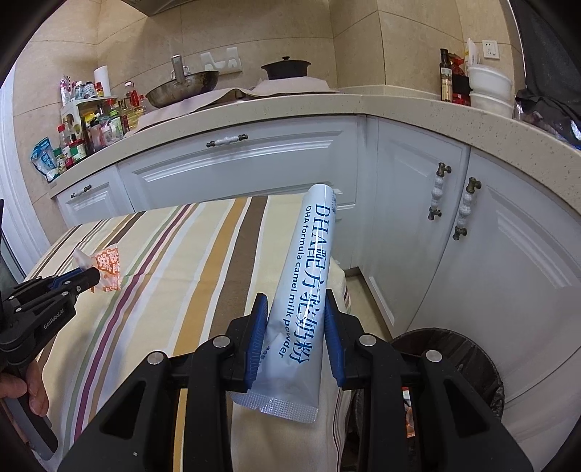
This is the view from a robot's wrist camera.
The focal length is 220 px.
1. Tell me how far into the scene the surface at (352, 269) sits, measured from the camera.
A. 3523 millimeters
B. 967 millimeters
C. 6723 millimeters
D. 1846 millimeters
B
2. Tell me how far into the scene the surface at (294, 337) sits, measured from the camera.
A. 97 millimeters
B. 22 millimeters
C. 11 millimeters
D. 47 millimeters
A
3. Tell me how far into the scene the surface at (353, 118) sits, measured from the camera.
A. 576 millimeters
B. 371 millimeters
A
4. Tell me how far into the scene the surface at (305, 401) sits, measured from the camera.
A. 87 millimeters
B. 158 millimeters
A
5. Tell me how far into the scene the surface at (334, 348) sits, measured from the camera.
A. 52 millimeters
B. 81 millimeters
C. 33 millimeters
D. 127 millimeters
B
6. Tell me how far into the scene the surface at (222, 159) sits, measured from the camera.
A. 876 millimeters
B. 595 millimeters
B
